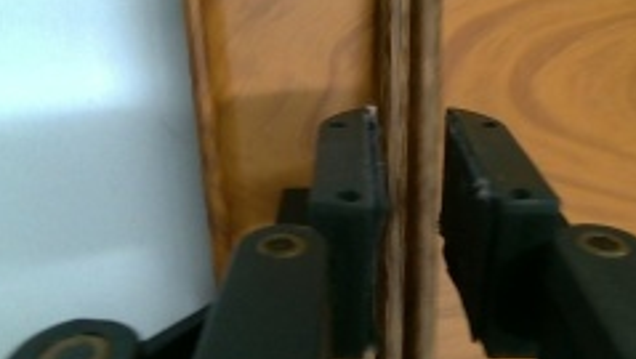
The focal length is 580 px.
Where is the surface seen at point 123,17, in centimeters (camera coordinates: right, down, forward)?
(-3.5, -2.9, 10.6)

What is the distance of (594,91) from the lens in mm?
152

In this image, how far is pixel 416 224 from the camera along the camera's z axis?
11.2 centimetres

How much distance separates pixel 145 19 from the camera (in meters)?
0.108

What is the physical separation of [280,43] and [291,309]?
0.211 ft

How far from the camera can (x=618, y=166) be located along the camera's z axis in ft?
0.508

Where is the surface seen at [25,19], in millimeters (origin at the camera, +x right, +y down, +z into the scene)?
(-49, -27, 100)

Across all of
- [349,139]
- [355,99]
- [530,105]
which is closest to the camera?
[349,139]

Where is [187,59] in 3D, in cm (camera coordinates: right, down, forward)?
(-2.4, -2.3, 11.1)

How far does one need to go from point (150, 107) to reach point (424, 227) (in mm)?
56

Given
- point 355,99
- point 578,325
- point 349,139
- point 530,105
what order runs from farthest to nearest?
point 530,105 > point 355,99 > point 349,139 > point 578,325

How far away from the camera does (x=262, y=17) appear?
0.367ft

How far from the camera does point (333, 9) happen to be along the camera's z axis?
0.389 ft

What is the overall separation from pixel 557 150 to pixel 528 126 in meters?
0.012

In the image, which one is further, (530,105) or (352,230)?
(530,105)

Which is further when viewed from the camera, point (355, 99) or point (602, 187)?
point (602, 187)

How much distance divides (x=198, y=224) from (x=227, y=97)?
0.97 inches

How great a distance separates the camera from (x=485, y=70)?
0.135m

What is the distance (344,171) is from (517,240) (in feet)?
0.086

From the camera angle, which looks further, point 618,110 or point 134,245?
point 618,110

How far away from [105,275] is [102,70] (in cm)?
3.6

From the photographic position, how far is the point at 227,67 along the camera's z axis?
0.358ft

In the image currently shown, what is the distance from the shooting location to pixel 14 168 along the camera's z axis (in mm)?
99
